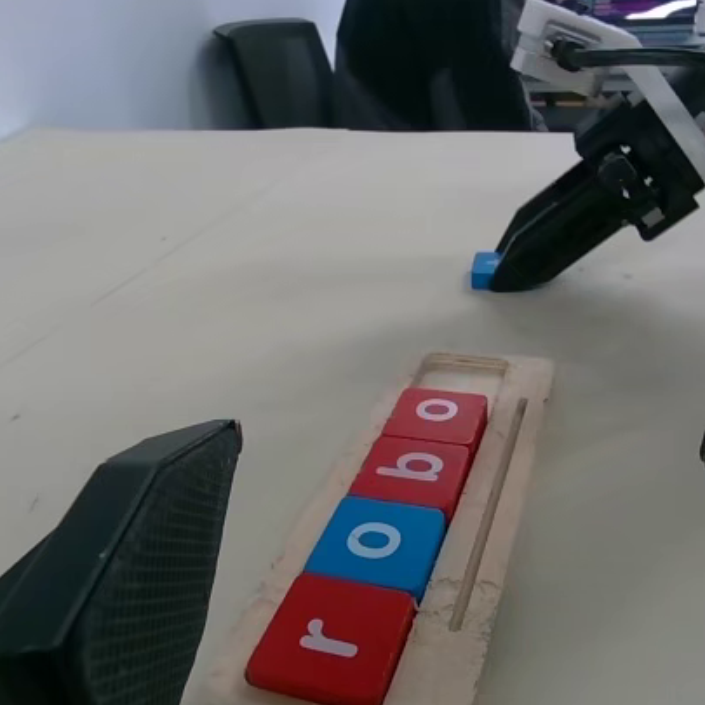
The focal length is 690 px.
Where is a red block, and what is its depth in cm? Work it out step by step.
Location: (329, 646)
Endpoints: (270, 624), (400, 658)
Apparent span = sqrt((400 - 270)**2 + (658 - 624)**2) = 134 px
True span ~ 3.2 cm
Distance = focal length * true span / apparent span = 690 * 3.2 / 134 = 16.5 cm
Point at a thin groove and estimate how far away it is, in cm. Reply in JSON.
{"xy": [523, 402], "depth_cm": 26.1}
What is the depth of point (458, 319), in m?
0.332
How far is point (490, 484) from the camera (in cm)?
21.7
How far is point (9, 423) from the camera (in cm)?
27.1
